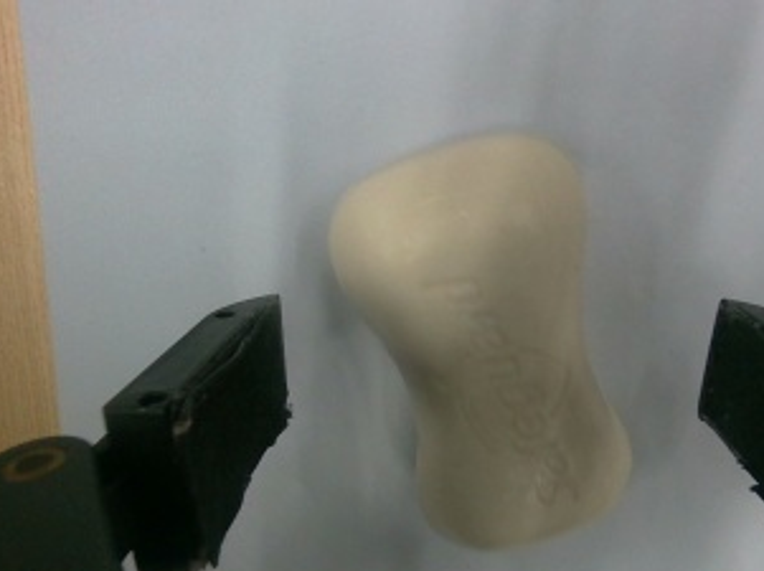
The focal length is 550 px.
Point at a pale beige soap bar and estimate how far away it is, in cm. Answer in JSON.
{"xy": [460, 227], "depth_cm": 10.1}
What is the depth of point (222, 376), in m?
0.07
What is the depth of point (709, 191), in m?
0.13
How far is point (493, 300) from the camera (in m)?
0.10
